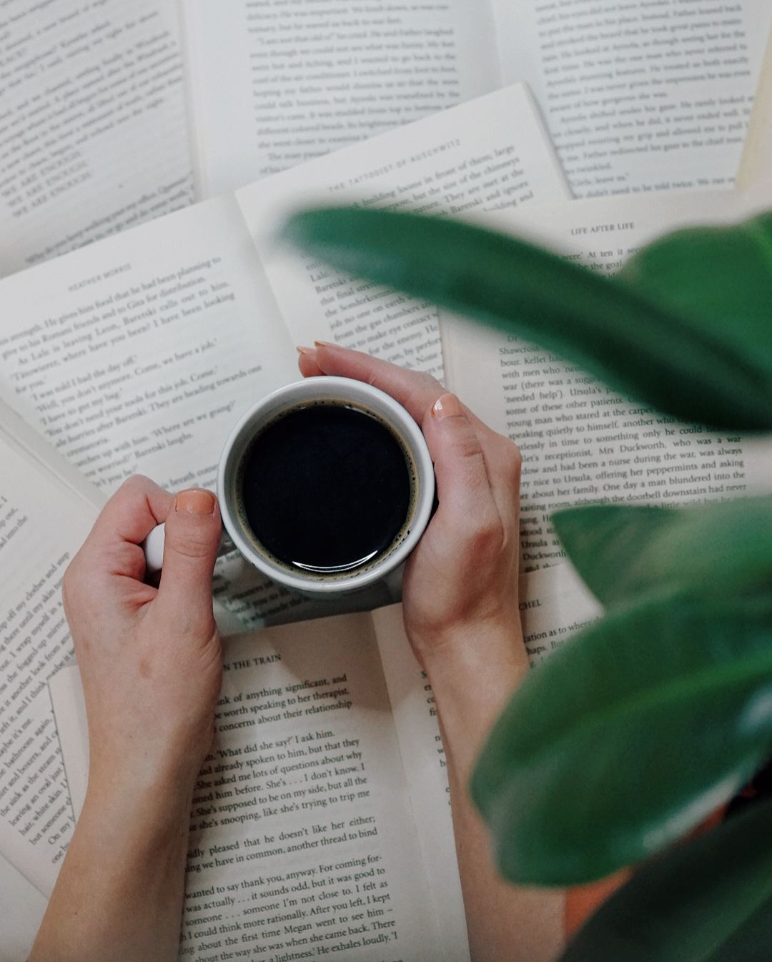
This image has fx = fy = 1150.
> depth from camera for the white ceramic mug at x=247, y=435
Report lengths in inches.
16 in.
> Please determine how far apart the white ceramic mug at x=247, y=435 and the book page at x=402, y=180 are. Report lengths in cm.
16 cm.
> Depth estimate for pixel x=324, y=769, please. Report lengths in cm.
48 cm.
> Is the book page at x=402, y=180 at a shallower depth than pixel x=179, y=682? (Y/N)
N.
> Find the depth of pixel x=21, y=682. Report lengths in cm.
48 cm.
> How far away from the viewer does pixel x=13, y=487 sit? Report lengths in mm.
482 mm.
